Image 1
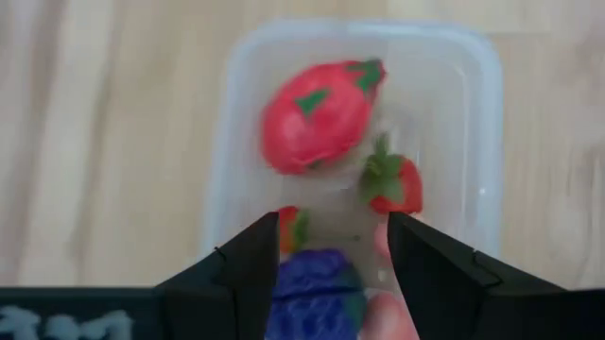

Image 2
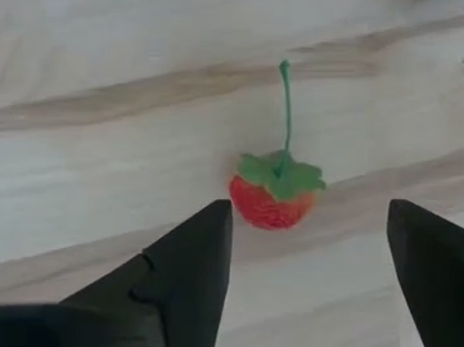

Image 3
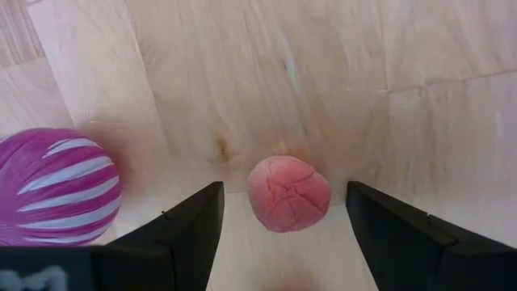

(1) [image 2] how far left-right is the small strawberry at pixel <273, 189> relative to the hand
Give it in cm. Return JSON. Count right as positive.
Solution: {"right_cm": -1.1}
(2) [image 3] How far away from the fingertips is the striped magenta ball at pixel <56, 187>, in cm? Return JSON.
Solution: {"value_cm": 8.6}
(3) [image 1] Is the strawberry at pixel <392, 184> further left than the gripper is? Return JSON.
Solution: {"value": false}
